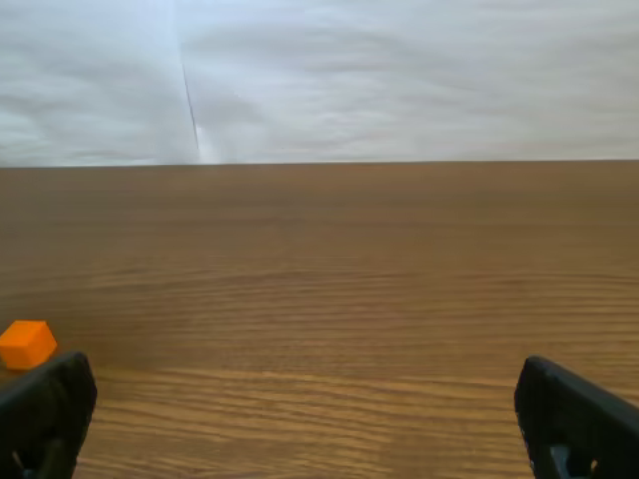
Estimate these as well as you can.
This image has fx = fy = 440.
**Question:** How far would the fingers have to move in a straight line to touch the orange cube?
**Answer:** 12.1 inches.

